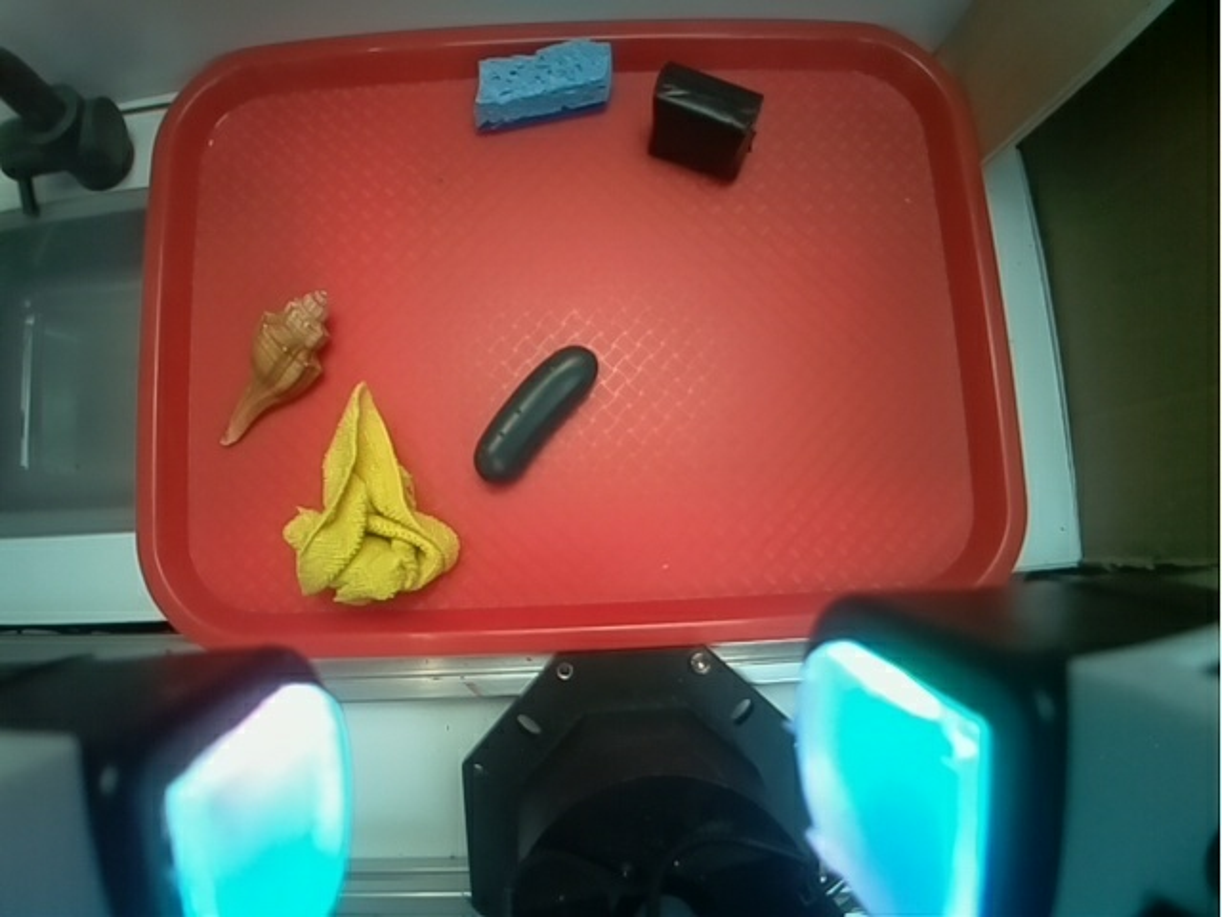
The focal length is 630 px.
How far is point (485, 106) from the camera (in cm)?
29.0
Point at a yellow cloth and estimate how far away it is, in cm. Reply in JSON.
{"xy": [365, 507], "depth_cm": 26.4}
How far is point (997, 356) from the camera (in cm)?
28.4
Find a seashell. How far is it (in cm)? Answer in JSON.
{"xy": [281, 365], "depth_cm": 28.0}
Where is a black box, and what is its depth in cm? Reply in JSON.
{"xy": [705, 121], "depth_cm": 26.9}
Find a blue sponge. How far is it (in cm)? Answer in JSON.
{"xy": [545, 85], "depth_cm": 28.8}
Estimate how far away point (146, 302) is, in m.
0.289
